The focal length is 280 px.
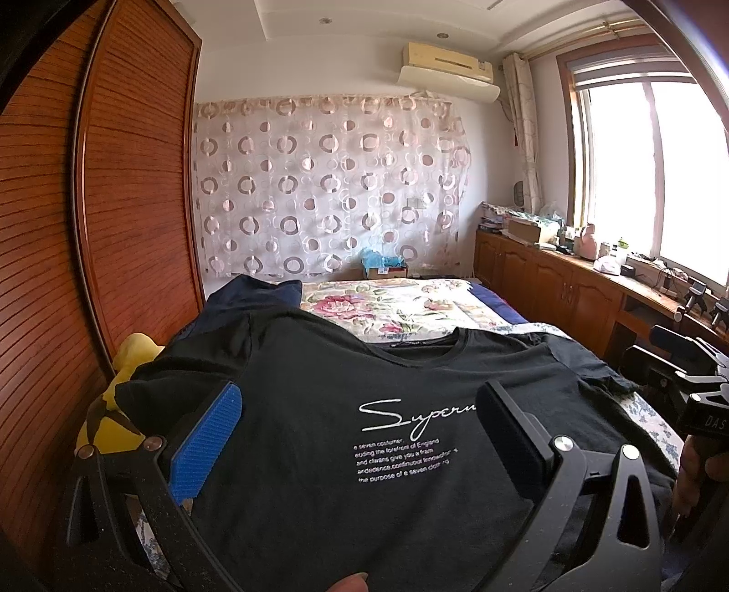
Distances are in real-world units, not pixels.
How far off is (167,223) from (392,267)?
1.55 metres

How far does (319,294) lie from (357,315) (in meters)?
0.30

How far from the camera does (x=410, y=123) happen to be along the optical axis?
1.85 m

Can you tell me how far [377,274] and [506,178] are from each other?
1.52 meters

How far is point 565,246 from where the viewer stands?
1.53 metres

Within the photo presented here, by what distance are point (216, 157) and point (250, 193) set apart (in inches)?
16.70

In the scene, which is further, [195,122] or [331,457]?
[195,122]

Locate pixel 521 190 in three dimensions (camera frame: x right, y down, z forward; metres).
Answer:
(1.430, -1.012, 2.017)

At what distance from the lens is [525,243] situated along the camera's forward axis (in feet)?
5.53

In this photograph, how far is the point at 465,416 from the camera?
0.965 feet

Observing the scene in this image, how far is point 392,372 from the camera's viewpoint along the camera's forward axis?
37.1cm

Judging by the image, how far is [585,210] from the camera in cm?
148.0

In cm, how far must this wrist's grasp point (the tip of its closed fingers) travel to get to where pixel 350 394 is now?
21.1

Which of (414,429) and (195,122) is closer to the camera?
(414,429)

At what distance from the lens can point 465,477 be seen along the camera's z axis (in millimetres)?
217

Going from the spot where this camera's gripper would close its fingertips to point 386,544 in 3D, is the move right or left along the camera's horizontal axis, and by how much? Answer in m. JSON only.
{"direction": "right", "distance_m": 0.022}

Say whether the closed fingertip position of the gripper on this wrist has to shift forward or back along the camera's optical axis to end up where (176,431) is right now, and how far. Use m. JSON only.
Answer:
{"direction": "back", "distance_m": 0.059}

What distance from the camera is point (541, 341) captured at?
0.44 meters

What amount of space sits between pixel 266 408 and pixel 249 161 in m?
2.06

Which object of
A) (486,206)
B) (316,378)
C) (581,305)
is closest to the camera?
(316,378)

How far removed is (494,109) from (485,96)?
190mm

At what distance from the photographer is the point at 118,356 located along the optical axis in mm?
420

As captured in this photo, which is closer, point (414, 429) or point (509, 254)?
point (414, 429)

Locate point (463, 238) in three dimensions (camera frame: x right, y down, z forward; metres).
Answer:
(0.901, -0.571, 2.248)

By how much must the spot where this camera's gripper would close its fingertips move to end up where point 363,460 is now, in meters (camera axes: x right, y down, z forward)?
(0.006, 0.115, 0.113)

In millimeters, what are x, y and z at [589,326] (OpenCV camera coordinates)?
(1291, 116, 1173)

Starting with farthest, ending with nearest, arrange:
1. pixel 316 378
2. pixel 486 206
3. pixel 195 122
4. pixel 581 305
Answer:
pixel 486 206 > pixel 195 122 > pixel 581 305 > pixel 316 378
